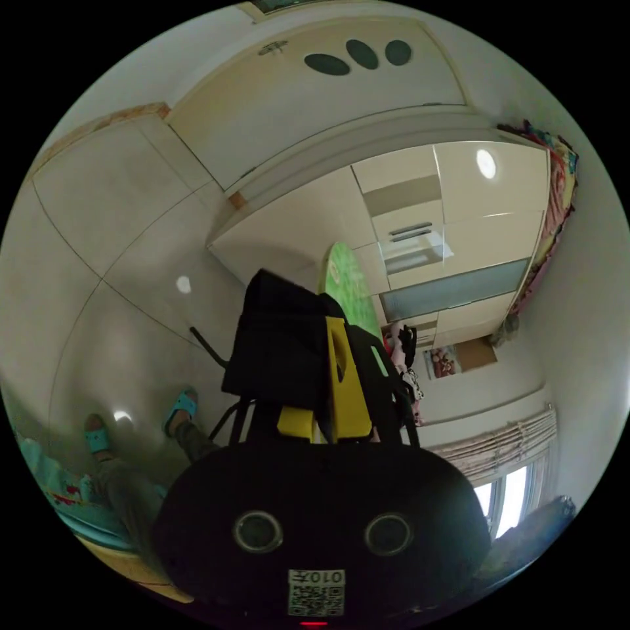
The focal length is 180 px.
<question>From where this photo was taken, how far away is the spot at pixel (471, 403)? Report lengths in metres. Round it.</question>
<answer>2.25 metres</answer>
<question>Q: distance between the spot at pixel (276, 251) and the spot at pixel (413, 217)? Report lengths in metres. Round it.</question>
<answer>1.05 metres</answer>
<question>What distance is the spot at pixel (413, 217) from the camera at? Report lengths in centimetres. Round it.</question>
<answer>106 centimetres</answer>
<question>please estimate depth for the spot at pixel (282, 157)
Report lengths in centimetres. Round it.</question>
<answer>129 centimetres</answer>
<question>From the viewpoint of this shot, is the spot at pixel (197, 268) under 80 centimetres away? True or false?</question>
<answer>False</answer>
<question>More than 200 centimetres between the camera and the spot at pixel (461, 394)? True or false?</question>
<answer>True</answer>
